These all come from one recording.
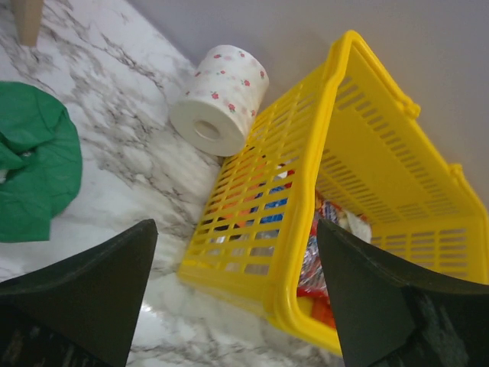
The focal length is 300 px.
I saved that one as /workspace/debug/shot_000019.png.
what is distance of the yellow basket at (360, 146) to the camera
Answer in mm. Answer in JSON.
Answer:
{"answer_mm": 460}
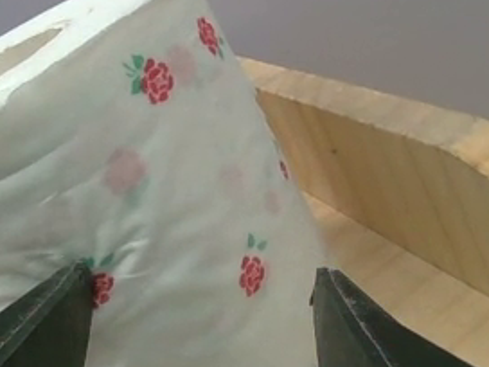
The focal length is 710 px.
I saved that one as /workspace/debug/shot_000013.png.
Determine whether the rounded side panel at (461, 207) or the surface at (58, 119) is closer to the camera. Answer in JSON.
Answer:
{"answer": "surface at (58, 119)"}
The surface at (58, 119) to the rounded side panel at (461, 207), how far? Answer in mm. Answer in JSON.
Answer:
{"answer_mm": 105}
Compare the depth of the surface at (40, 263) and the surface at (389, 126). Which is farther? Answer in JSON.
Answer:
{"answer": "surface at (389, 126)"}
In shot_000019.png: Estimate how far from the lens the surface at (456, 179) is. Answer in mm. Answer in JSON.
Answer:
{"answer_mm": 469}
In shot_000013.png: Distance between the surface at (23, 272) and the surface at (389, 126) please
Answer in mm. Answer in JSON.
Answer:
{"answer_mm": 105}
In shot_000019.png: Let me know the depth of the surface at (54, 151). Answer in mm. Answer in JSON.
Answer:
{"answer_mm": 239}
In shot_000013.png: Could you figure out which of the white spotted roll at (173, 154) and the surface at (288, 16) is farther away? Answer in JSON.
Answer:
{"answer": "surface at (288, 16)"}
